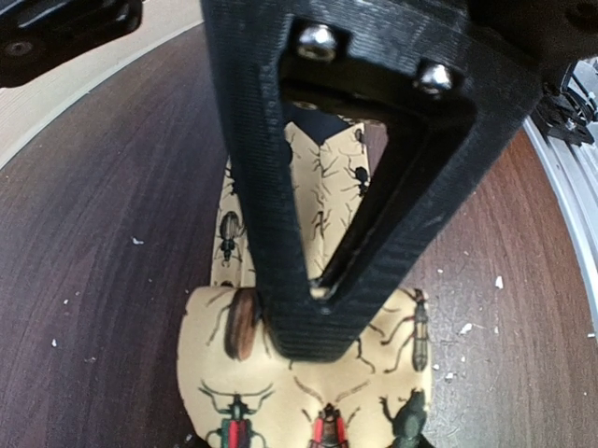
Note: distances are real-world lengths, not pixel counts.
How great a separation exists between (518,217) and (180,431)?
20.1 centimetres

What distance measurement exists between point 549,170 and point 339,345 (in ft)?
0.72

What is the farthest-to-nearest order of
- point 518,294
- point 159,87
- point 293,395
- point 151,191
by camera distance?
point 159,87, point 151,191, point 518,294, point 293,395

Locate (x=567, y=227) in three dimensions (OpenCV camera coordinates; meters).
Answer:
(0.167, -0.004, 0.154)

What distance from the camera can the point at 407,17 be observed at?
0.129ft

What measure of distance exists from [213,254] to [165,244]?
27 mm

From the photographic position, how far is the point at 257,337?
0.07 meters

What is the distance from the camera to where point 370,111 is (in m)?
0.07

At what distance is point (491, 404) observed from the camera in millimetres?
103

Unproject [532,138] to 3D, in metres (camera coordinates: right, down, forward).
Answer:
(0.180, -0.076, 0.200)

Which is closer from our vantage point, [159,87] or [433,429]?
[433,429]

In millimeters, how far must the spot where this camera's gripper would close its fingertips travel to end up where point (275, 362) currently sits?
40

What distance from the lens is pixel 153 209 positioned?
0.498 feet

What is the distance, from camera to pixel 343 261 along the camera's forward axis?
6.9cm

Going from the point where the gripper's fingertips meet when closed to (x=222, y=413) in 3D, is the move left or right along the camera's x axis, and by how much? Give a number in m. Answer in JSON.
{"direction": "left", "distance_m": 0.019}

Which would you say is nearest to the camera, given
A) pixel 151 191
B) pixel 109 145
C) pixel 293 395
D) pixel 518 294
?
pixel 293 395

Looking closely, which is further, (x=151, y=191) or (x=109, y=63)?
(x=109, y=63)

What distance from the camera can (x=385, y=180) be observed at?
0.07 m

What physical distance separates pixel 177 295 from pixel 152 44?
281 millimetres

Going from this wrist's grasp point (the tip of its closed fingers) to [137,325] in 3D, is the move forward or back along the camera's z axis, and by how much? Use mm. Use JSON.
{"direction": "forward", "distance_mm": 26}

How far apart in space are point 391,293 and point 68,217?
180 mm

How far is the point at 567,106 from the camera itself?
0.21m

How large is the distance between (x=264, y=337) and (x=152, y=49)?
0.33m

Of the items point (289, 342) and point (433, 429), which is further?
point (433, 429)

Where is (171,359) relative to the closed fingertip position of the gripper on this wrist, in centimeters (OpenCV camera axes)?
(-5.6, -0.2, 1.9)

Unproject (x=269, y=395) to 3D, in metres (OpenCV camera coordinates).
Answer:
(-0.008, 0.033, 0.058)

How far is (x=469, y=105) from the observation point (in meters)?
0.05
